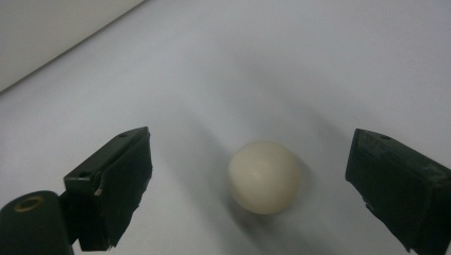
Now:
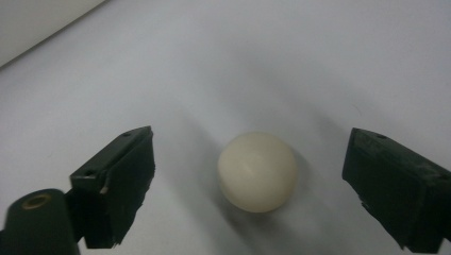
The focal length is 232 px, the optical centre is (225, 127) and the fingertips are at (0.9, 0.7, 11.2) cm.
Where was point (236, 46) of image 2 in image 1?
[241, 56]
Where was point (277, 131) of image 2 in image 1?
[281, 139]
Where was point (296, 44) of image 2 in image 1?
[297, 54]
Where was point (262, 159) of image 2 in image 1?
[268, 165]
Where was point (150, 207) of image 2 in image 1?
[162, 210]
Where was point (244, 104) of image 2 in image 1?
[250, 114]
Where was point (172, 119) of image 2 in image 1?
[183, 126]
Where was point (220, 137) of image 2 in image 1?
[229, 145]
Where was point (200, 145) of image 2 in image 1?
[210, 151]
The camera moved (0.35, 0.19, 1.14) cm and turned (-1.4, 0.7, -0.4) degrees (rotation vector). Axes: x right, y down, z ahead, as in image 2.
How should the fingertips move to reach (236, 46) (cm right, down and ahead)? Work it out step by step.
Same point in image 1: (241, 56)
Lens distortion: small
Without the rotation = (241, 56) rotated by (1.4, -0.7, 0.4) degrees = (239, 50)
Disparity in y = 50 - 46 = 4 px, too small to triangulate
Depth: about 17.4 cm
Right of the camera = (x - centre x) * depth / focal length = (236 - 225) * 17.4 / 232 = 0.8 cm
Down from the camera = (y - centre y) * depth / focal length = (46 - 127) * 17.4 / 232 = -6.1 cm
From the fingertips = (right, down, depth) - fingertips = (0.8, -6.1, 17.4) - (0.9, 0.7, 11.2) = (-0.1, -6.8, 6.2) cm
Between the fingers? no
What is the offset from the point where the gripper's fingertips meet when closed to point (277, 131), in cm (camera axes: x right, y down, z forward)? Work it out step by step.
Same point in image 1: (281, 139)
Lens distortion: small
Without the rotation = (281, 139) rotated by (1.4, -0.7, 0.4) degrees = (278, 134)
Disparity in y = 134 - 131 = 3 px, too small to triangulate
Depth: about 14.6 cm
Right of the camera = (x - centre x) * depth / focal length = (277 - 225) * 14.6 / 232 = 3.3 cm
Down from the camera = (y - centre y) * depth / focal length = (131 - 127) * 14.6 / 232 = 0.3 cm
From the fingertips = (right, down, depth) - fingertips = (3.3, 0.3, 14.6) - (0.9, 0.7, 11.2) = (2.4, -0.4, 3.4) cm
Between the fingers? no
